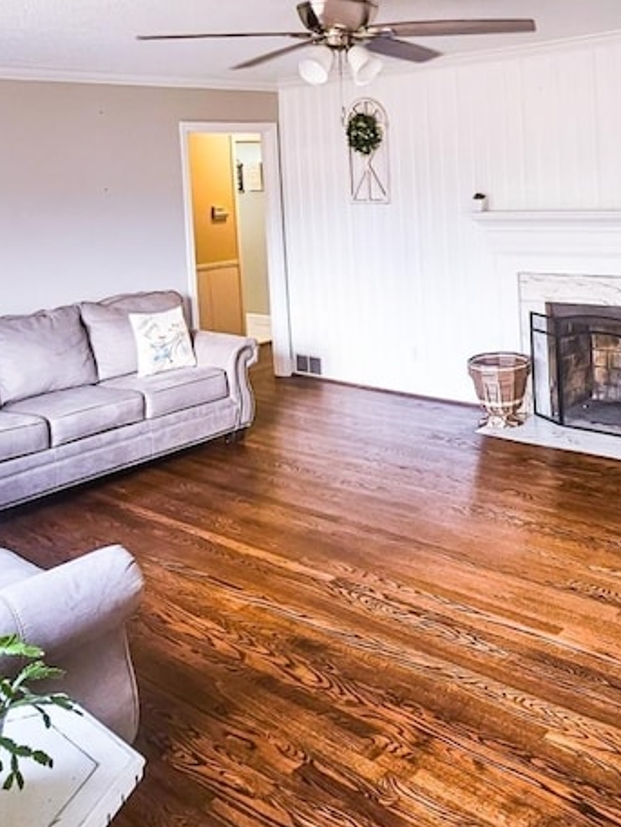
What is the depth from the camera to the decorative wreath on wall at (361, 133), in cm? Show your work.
Edge pixels: (364, 111), (364, 156)
Physical size across the view ≈ 33.4 cm
Size in the image = 156 - 111 = 45 px
Focal length ≈ 960 px
Distance = focal length · physical size / size in the image = 960 · 33.4 / 45 = 712.5 cm
